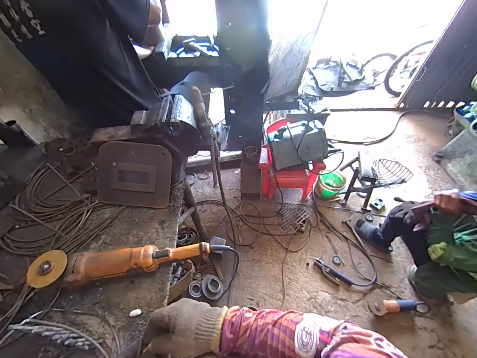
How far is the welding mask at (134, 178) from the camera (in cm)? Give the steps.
Opposite edges: (98, 174), (171, 174)
Physical span ≈ 21.9 cm
Span in the image = 171 − 98 = 73 px
Focal length ≈ 210 px
Distance = focal length × physical span / span in the image = 210 × 21.9 / 73 = 63.0 cm
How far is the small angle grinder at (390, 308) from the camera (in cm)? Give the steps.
Opposite edges: (370, 310), (418, 302)
Physical span ≈ 27.6 cm
Span in the image = √((418 − 370)² + (310 − 302)²) = 49 px
Distance = focal length × physical span / span in the image = 210 × 27.6 / 49 = 118.3 cm
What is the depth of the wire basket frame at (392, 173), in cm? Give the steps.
Opposite edges: (373, 172), (412, 172)
Physical span ≈ 26.2 cm
Span in the image = 412 − 373 = 39 px
Distance = focal length × physical span / span in the image = 210 × 26.2 / 39 = 141.1 cm
